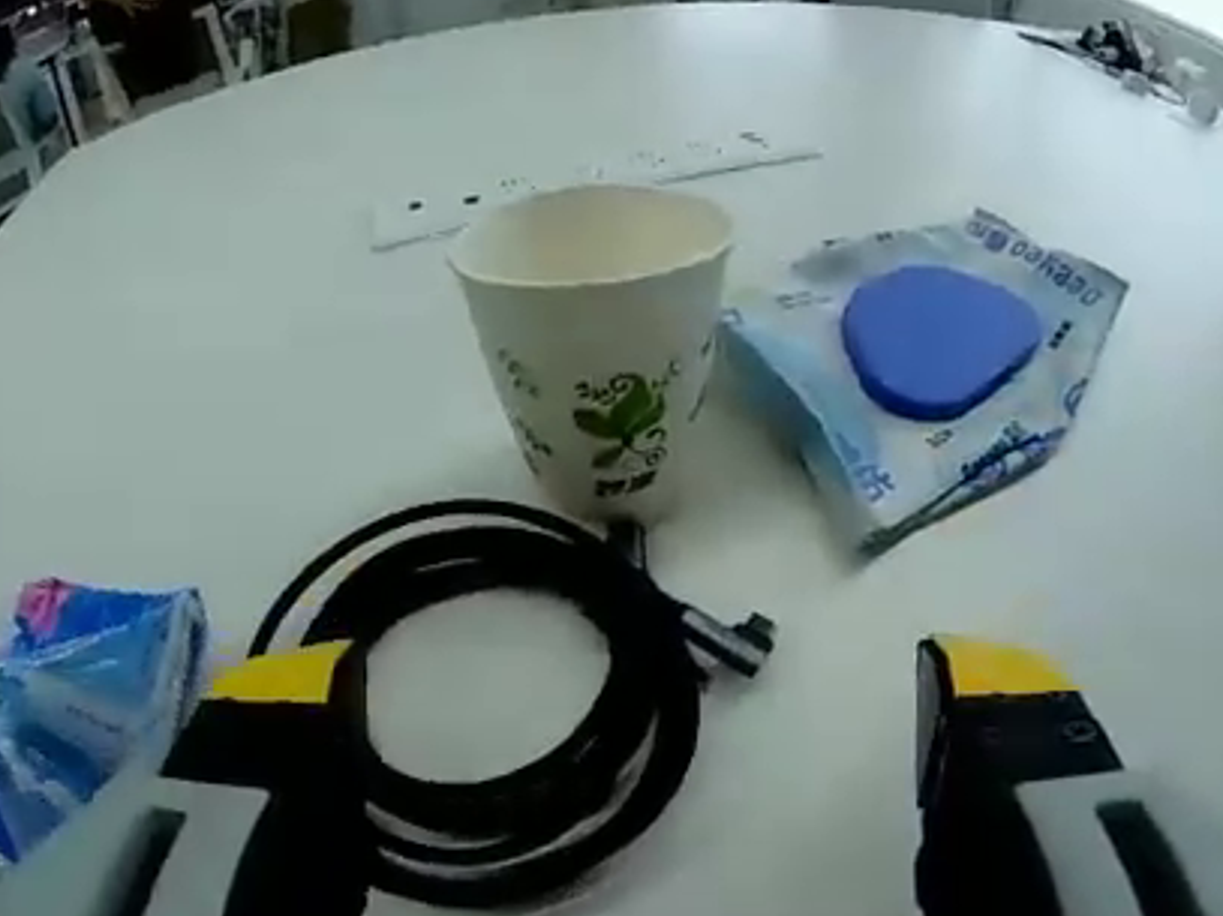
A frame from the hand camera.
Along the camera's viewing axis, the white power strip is 33.5 centimetres out.
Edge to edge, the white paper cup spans 5.8 centimetres.
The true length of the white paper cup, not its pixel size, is 9.0 centimetres.
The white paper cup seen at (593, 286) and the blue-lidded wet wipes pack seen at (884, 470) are 11.7 centimetres apart.
